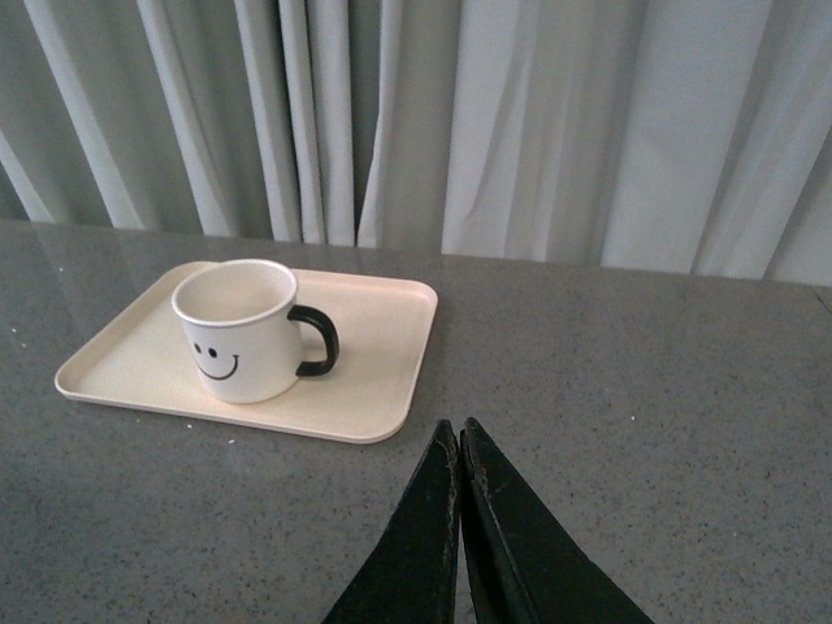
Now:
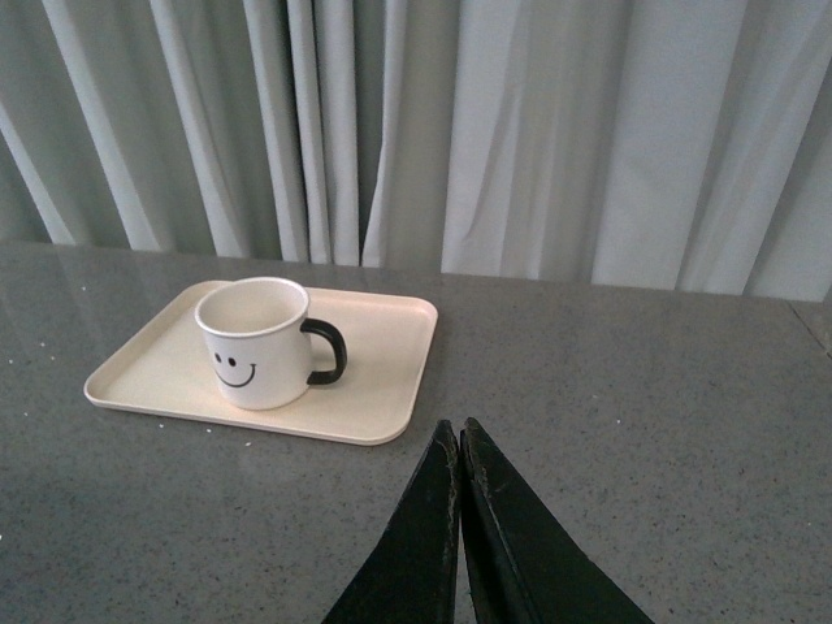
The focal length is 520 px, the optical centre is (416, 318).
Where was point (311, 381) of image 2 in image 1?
[300, 372]
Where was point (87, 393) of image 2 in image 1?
[58, 384]
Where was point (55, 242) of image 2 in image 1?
[32, 219]
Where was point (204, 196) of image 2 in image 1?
[189, 171]
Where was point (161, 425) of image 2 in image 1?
[138, 420]
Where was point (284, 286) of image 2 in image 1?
[270, 270]
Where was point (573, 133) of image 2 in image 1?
[586, 103]
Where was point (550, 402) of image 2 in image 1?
[559, 396]
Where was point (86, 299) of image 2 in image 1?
[63, 281]
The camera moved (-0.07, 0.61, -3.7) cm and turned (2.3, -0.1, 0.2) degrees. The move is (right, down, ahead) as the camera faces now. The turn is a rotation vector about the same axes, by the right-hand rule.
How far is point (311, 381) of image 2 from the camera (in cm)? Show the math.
Match in image 1: (300, 372)
Lens distortion: small
Corrected for the turn = (300, 372) rotated by (-2.3, 0.1, -0.2) degrees = (301, 394)
Parallax in y = 394 − 381 = 13 px
Pixels from centre = 394 − 318 = 76 px
Depth = (focal length × move down − pixels from centre × move ahead) ÷ parallax = (520 × 0.61 − 76 × (-3.7)) ÷ 13 = (317.2 − (-281.2)) ÷ 13 = 598.4 ÷ 13 = 46.0 cm
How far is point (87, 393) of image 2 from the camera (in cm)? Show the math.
Match in image 1: (58, 384)
Lens distortion: small
Corrected for the turn = (58, 384) rotated by (-2.3, 0.1, -0.2) degrees = (57, 406)
Parallax in x = 57 − 87 = -30 px
Pixels from centre = 57 − 416 = -359 px
Depth = (focal length × move right − pixels from centre × move ahead) ÷ parallax = (520 × (-0.07) − (-359) × (-3.7)) ÷ (-30) = (-36.4 − 1328.3) ÷ (-30) = -1364.7 ÷ (-30) = 45.5 cm
